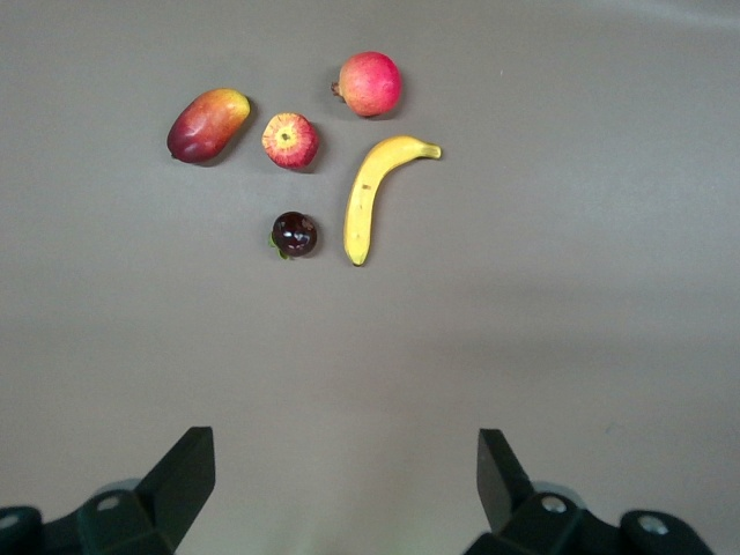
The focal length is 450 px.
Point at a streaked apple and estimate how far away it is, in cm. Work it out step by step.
Location: (290, 141)
Endpoints: (270, 120), (311, 161)
Size in pixels = √((311 - 270)² + (161 - 120)²) = 58 px
Physical size ≈ 6.9 cm
Depth = focal length × physical size / size in pixels = 450 × 6.9 / 58 = 53.5 cm
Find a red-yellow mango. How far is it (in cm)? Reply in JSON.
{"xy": [208, 124], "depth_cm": 56.8}
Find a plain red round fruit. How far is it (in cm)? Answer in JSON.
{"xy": [370, 83], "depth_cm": 53.9}
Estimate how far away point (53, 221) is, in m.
0.646
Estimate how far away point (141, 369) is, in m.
0.671
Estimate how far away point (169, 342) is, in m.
0.664
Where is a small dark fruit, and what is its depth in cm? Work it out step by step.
Location: (294, 235)
Endpoints: (294, 212), (294, 257)
Size in pixels = 257 - 212 = 45 px
Physical size ≈ 5.9 cm
Depth = focal length × physical size / size in pixels = 450 × 5.9 / 45 = 59.0 cm
